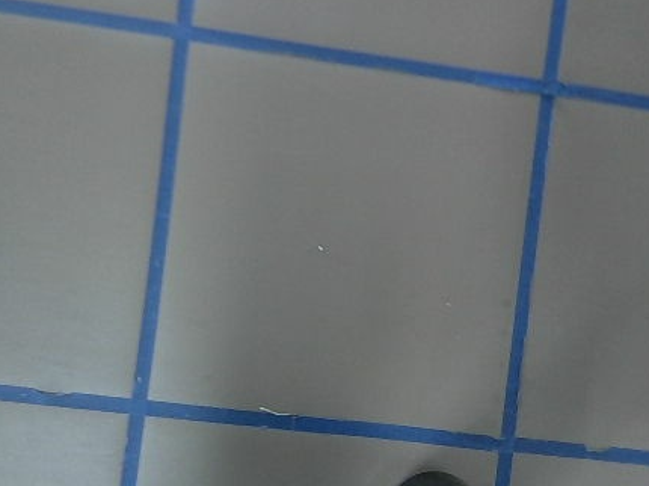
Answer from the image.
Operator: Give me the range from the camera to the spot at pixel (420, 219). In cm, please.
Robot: Estimated at 46.4 centimeters.
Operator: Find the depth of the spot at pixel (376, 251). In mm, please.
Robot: Around 459 millimeters.
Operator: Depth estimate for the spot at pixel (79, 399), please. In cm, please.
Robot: Maybe 43.4 centimeters.
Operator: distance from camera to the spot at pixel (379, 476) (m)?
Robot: Approximately 0.452 meters.
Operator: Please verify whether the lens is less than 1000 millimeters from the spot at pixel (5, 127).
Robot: yes
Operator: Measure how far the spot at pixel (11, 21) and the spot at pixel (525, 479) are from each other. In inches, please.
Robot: Estimated: 17.6 inches.
